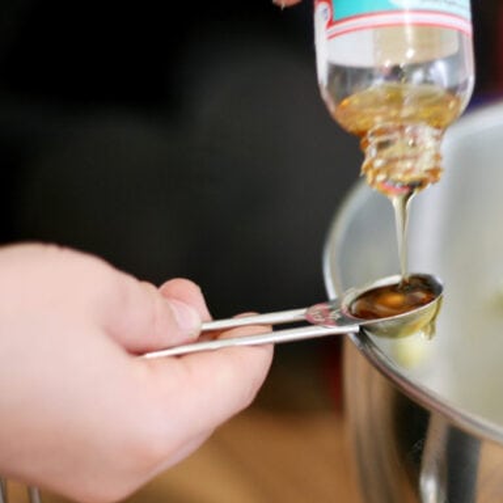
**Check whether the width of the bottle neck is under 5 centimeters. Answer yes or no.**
yes

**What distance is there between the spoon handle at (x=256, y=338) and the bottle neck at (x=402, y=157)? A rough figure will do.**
8 centimeters

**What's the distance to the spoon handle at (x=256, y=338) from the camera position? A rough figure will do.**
39 centimeters

